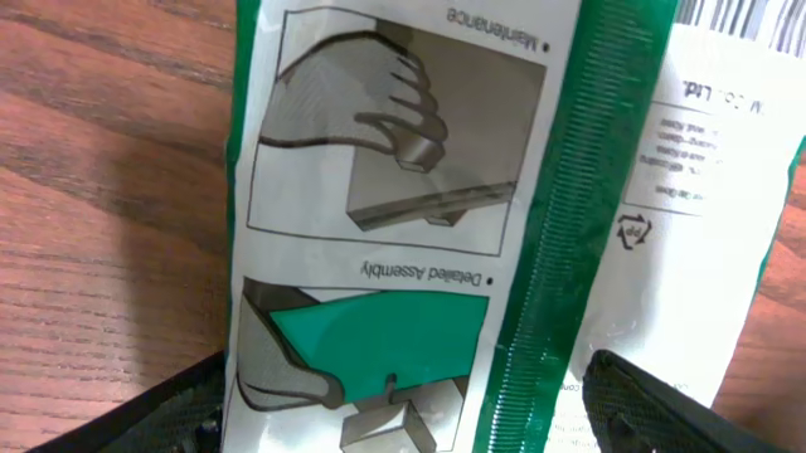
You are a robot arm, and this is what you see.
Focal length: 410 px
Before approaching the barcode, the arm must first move 8.2 cm right and 7.4 cm up.
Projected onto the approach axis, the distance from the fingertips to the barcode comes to 3.3 cm.
